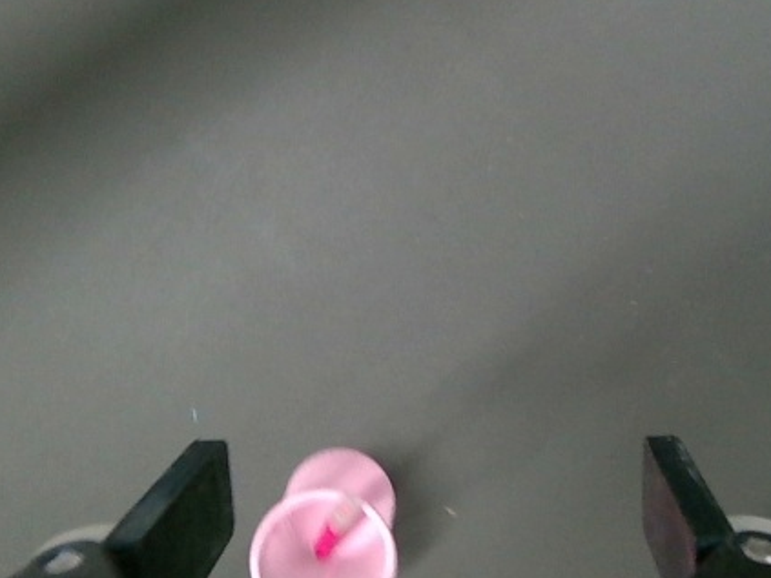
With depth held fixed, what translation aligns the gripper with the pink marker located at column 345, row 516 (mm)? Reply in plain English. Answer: The lateral and vertical move bringing the gripper in line with the pink marker located at column 345, row 516 is 81 mm to the left and 161 mm down.
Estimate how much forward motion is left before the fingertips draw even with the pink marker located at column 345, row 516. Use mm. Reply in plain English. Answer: Looking down the gripper's axis, the fingertips are behind the pink marker located at column 345, row 516 by 285 mm.
